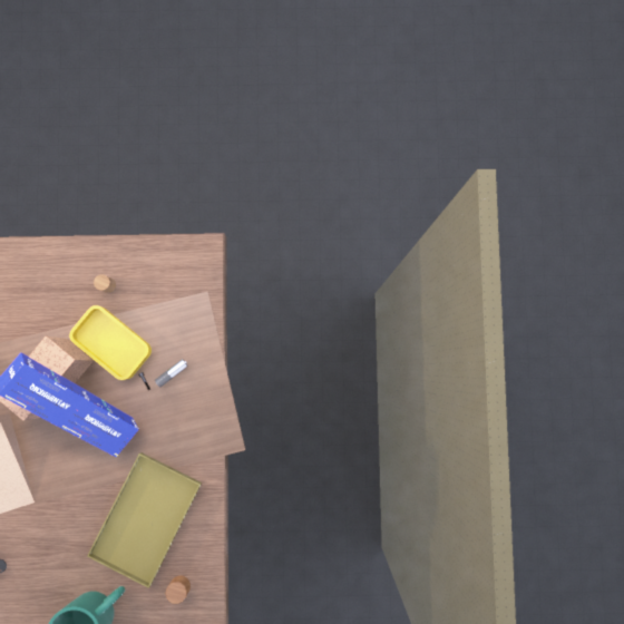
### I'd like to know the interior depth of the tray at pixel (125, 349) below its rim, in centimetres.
1.5

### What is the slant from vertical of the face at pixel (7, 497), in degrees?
75

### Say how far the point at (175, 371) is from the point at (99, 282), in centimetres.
16.7

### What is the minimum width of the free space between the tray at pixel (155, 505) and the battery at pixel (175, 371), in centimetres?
9.7

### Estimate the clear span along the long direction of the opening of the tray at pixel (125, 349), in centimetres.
10.0

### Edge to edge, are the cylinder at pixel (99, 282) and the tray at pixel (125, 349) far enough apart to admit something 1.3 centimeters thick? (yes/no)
yes

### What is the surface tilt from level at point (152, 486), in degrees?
0

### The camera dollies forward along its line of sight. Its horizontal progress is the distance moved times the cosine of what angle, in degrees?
85

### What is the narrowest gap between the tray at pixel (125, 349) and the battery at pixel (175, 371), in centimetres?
2.9

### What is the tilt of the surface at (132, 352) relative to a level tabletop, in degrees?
0

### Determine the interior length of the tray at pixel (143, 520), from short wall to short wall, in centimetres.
15.4

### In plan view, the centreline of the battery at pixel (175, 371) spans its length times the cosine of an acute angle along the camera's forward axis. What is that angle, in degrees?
53

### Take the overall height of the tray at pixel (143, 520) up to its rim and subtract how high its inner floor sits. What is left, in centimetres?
1.1

